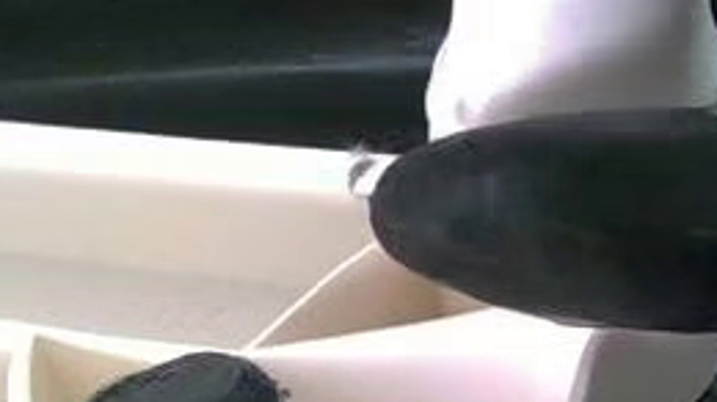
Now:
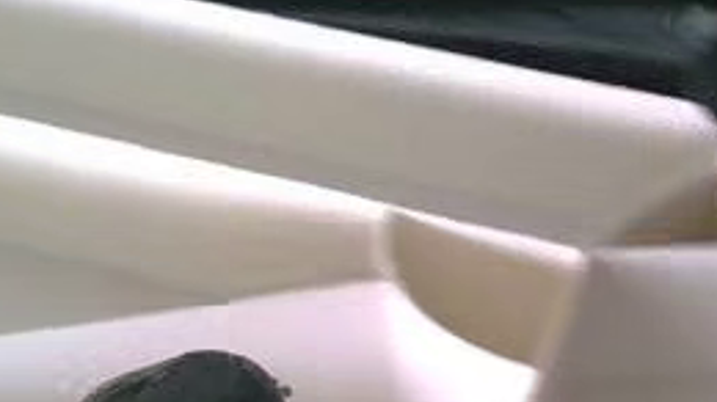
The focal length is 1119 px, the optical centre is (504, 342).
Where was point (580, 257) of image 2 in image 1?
hidden
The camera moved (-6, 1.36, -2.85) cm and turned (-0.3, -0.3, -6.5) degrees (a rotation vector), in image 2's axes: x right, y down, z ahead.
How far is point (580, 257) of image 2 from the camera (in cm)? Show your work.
Same point in image 1: hidden, so can't triangulate
Depth by eye: about 21.5 cm
